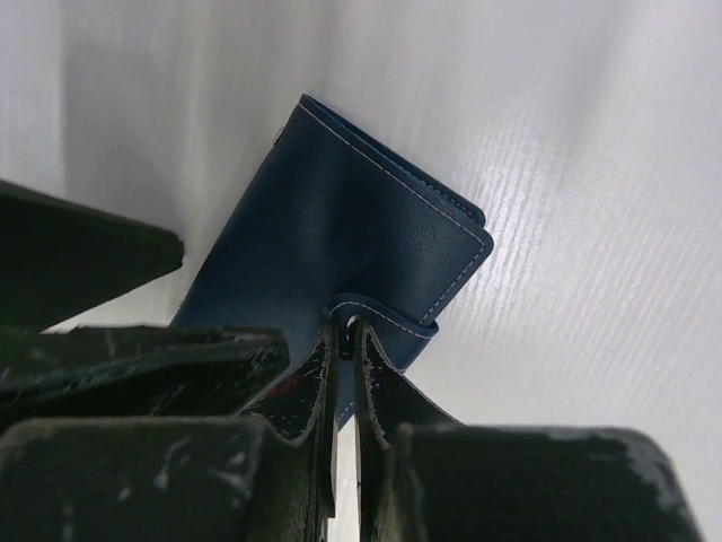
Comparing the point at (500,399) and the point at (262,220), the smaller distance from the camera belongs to the point at (262,220).
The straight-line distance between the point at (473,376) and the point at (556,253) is 2.3 inches.
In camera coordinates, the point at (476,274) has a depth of 6.4 inches.
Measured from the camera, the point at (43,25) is 5.6 inches away.
